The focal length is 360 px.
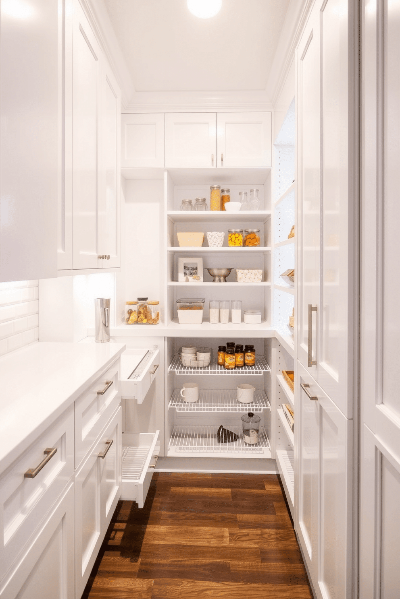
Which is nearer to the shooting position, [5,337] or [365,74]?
[365,74]

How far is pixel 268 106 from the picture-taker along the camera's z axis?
2.39 metres

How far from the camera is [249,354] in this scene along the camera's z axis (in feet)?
8.29

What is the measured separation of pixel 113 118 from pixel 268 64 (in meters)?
0.94

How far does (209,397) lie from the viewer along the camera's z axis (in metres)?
2.70

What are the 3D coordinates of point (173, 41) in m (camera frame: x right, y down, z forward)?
(-0.14, -1.33, 1.85)

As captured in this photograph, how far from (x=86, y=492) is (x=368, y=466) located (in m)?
0.96

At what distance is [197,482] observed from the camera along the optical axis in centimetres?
232

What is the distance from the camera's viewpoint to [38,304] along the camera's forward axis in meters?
1.95

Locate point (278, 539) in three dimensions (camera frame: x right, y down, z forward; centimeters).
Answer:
(39, 120, 179)

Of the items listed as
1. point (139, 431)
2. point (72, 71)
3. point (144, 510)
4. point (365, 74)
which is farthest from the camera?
point (139, 431)

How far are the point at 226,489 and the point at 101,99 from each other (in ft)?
7.61

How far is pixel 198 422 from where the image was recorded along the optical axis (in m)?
2.77

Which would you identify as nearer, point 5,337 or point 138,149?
point 5,337

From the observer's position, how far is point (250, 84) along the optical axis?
89.9 inches

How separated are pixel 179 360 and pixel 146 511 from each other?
101cm

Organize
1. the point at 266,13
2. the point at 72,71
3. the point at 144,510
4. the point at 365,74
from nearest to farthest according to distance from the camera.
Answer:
the point at 365,74
the point at 72,71
the point at 266,13
the point at 144,510

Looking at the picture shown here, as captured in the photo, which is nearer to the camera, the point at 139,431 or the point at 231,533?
the point at 231,533

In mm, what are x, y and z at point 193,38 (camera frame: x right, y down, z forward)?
(-34, -1326, 1828)

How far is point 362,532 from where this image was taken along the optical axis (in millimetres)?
962

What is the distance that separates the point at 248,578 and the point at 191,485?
77 cm

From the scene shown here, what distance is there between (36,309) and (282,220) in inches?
64.8

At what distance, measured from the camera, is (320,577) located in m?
1.28
